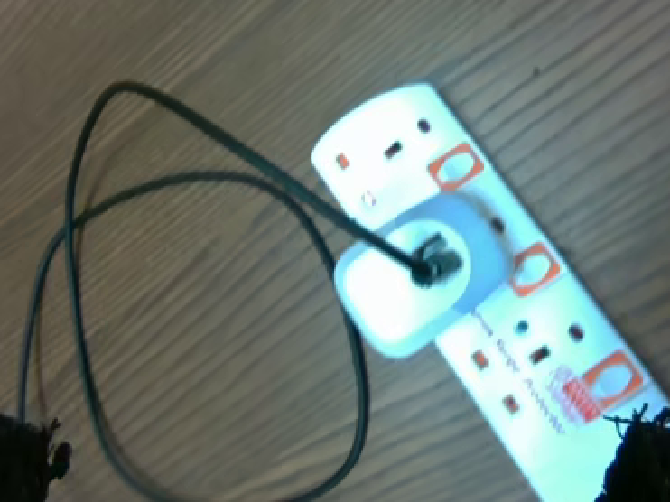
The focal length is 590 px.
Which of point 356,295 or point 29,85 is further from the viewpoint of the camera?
point 29,85

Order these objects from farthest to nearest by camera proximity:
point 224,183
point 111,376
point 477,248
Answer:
point 111,376 → point 224,183 → point 477,248

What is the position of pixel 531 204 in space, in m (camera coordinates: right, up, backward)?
(0.090, 0.021, -0.268)

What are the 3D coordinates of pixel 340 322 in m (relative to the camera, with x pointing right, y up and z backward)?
(0.003, -0.037, -0.306)

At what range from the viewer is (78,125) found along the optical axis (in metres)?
0.36

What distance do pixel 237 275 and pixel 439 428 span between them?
0.441 ft

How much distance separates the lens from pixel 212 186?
0.33 meters

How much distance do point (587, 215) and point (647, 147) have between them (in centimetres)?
3.8

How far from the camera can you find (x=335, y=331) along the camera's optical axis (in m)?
0.31

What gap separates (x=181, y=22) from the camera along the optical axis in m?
0.33

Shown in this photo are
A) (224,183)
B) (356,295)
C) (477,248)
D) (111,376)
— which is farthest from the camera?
(111,376)

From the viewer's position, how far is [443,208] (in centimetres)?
22.8

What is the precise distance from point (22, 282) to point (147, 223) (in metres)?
0.11

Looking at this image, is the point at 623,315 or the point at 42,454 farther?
the point at 623,315

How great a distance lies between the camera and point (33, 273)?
1.260 ft

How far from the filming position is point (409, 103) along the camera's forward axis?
26.2 cm

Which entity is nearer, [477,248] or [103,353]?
[477,248]

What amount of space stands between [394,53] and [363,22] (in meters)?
0.02

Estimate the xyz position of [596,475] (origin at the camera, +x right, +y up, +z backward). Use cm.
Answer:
(10.6, -9.1, -23.9)

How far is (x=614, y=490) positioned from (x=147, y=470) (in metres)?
0.32

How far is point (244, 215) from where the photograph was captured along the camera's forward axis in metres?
0.32

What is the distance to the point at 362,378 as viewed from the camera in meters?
0.30

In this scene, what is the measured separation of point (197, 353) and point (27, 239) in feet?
0.48
